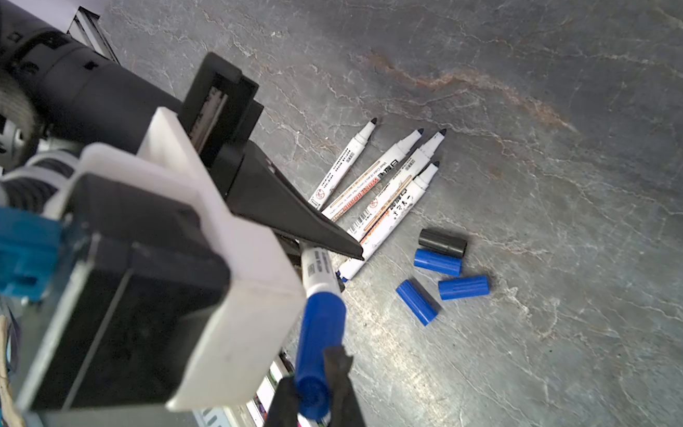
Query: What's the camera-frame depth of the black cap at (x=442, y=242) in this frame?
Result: About 27.9 cm from the camera.
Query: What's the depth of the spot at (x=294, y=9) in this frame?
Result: About 35.9 cm from the camera.
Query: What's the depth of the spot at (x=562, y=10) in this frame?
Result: About 26.1 cm from the camera.
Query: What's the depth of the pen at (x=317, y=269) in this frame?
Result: About 13.6 cm from the camera.
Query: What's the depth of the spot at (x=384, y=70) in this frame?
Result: About 31.5 cm from the camera.
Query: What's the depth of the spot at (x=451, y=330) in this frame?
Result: About 28.6 cm from the camera.
